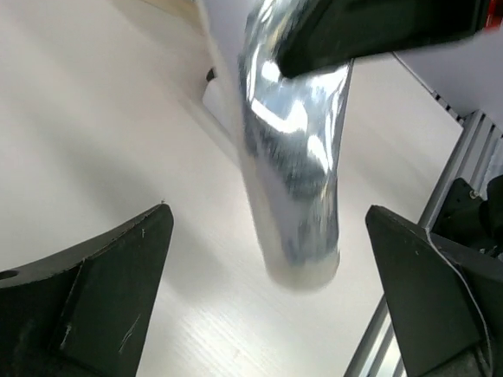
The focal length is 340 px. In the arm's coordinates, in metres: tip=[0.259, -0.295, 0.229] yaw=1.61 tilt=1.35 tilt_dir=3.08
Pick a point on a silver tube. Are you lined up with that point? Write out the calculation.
Silver tube: pixel (288, 120)
Where the gripper would land if lowered vertically: (181, 283)
Error right in the image: about 0.001 m
Error up in the image: about 0.040 m
Image right, in the arm's axes = (cos(yaw), sin(yaw)) = (cos(1.61), sin(1.61)) = (-0.039, 0.999)
Image up, in the arm's axes = (-sin(yaw), cos(yaw)) = (-0.999, -0.039)
Move = error right * image right + error up * image up = 0.001 * (-0.039, 0.999) + 0.040 * (-0.999, -0.039) = (-0.040, -0.001) m
Goal = tip + move = (0.259, -0.295) + (-0.040, -0.001) = (0.219, -0.296) m
Distance to move = sqrt((-0.040)^2 + (-0.001)^2) = 0.040 m
Lined up (within 0.02 m)? 0.040 >= 0.02, so no
